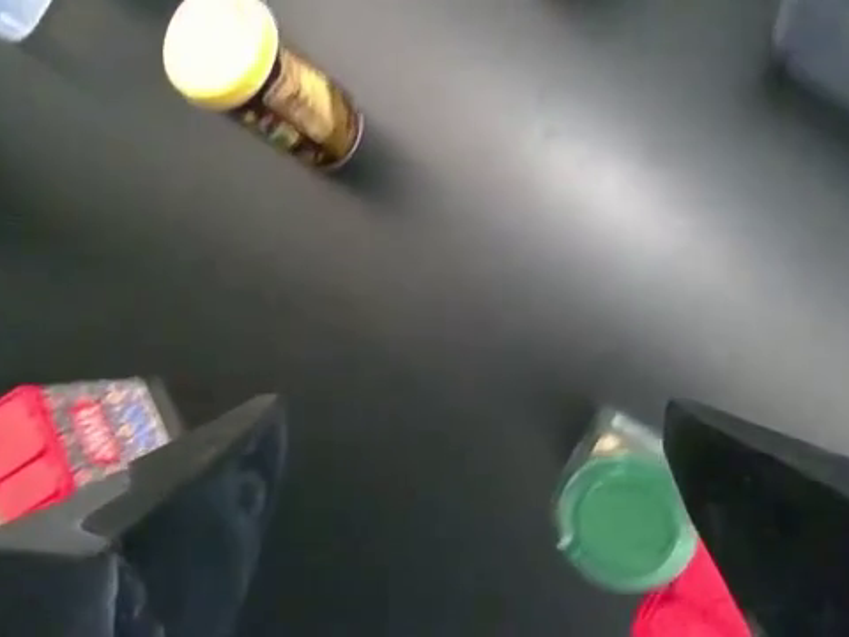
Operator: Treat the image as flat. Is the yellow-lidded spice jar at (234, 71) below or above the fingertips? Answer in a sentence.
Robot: The yellow-lidded spice jar at (234, 71) appears above the fingertips in the image.
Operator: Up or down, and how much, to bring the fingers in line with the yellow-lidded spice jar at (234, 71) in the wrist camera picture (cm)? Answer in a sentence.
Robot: Move 7.1 cm up.
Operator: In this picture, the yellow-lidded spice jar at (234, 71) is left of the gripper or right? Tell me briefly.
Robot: Left for the yellow-lidded spice jar at (234, 71).
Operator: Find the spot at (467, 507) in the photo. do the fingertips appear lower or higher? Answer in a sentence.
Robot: The fingertips are higher in the photo.
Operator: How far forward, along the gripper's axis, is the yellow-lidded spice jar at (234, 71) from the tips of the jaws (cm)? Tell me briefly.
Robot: 16.8 cm or so.
